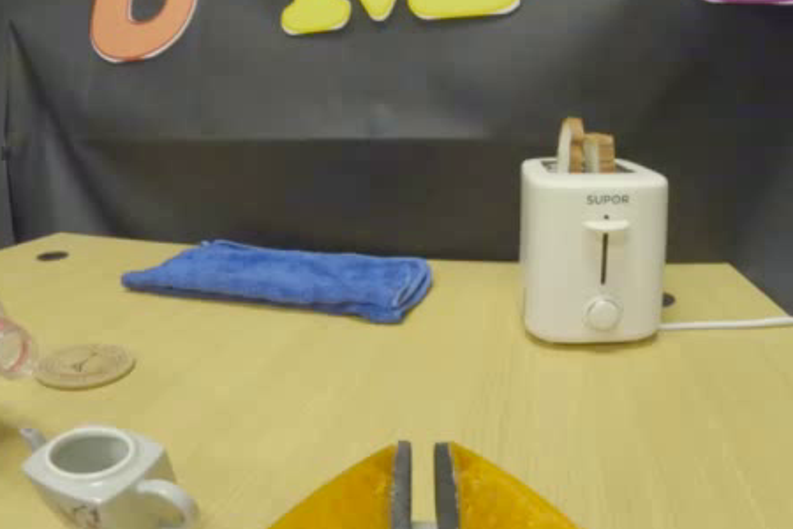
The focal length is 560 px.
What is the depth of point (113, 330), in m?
0.475
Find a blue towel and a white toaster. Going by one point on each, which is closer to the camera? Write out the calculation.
Blue towel: at (367, 288), depth ≈ 55.4 cm
White toaster: at (594, 212), depth ≈ 42.3 cm
Comparison: 42.3 < 55.4
Closer to the camera: white toaster
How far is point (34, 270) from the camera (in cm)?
66.4
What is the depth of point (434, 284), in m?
0.637
